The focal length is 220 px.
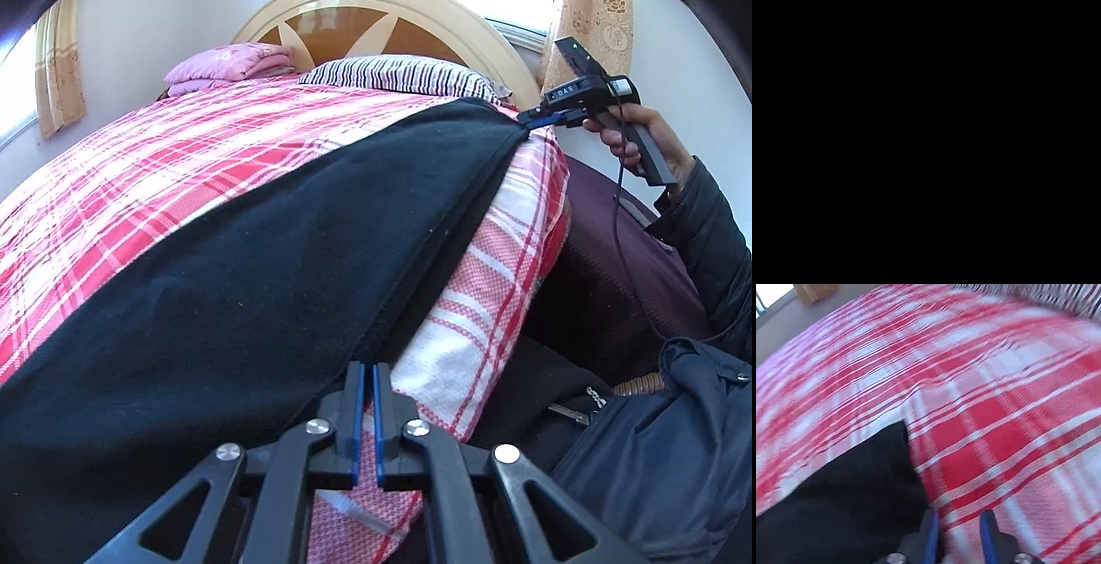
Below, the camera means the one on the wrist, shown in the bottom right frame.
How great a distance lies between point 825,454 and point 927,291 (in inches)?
26.99

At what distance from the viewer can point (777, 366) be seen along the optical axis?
2.859ft

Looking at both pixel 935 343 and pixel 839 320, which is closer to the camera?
pixel 935 343

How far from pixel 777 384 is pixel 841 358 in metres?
0.337

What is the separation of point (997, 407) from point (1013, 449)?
0.052 metres

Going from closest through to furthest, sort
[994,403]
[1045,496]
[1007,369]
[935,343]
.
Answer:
[1045,496] < [994,403] < [1007,369] < [935,343]

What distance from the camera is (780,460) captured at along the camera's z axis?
333mm

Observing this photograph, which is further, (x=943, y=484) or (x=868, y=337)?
(x=868, y=337)

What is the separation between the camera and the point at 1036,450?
14.9 centimetres

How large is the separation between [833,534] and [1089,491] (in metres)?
0.202

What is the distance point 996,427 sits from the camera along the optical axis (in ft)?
0.593

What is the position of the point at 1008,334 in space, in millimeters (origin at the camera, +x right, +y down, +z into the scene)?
(114, -137, 300)

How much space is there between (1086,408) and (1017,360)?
10.7 cm

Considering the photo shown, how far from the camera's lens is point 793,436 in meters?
0.369

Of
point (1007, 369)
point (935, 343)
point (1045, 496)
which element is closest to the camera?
point (1045, 496)

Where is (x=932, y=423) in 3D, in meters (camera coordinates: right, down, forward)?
(0.004, -0.001, 0.216)

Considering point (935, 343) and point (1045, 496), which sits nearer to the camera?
point (1045, 496)

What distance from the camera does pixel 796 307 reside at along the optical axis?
5.748 feet

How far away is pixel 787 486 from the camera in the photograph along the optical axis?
26.7cm

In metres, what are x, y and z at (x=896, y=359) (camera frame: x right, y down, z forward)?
(-0.060, -0.119, 0.396)

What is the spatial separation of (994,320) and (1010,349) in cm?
15.1

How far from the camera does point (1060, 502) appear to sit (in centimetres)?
11.8

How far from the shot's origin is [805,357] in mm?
703
